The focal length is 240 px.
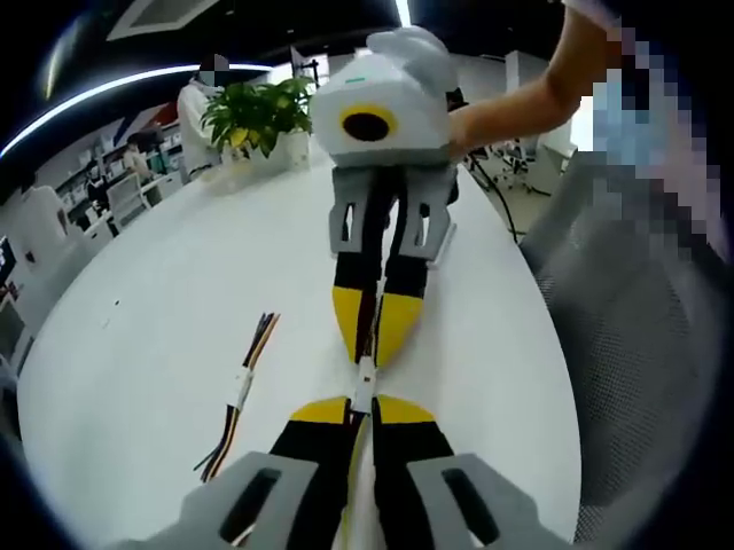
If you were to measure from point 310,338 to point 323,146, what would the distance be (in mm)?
144

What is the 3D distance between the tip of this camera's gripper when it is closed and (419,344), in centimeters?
7.2

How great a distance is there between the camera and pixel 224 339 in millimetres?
193

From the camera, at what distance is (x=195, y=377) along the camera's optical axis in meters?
0.16

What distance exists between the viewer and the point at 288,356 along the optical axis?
17.9 centimetres

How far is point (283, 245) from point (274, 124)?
0.46 metres

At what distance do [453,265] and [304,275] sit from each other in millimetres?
162

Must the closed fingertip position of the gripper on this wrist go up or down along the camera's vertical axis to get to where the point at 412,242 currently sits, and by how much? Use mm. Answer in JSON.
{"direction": "up", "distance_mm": 74}

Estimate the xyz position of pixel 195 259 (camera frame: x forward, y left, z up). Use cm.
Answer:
(30.5, 26.0, 3.8)

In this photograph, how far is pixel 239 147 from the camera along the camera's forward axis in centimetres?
50.1

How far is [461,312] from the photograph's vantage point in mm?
201

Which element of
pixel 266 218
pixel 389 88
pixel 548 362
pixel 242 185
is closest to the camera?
pixel 389 88

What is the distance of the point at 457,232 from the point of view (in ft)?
1.00

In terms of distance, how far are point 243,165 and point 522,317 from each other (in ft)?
2.36

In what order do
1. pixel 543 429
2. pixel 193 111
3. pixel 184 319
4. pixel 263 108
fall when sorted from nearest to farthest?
pixel 543 429
pixel 184 319
pixel 263 108
pixel 193 111

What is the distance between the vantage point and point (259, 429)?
5.23 inches

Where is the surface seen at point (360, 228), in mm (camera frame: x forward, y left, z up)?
(149, 3, 35)

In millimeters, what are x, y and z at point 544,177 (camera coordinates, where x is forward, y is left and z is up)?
(2457, -2514, 1501)

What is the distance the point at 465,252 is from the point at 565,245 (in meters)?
0.13

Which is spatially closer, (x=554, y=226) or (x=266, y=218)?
(x=554, y=226)

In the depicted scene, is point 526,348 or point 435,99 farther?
point 526,348

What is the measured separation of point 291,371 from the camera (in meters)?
0.17

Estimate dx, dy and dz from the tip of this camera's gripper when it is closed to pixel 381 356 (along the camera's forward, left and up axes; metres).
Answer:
(0.018, -0.012, 0.006)

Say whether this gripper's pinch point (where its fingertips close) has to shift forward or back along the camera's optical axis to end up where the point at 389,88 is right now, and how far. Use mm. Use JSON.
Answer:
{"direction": "back", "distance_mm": 42}

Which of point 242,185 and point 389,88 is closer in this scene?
point 389,88

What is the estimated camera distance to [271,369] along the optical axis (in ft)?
0.56

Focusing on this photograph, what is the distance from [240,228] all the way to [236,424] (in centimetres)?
32.4
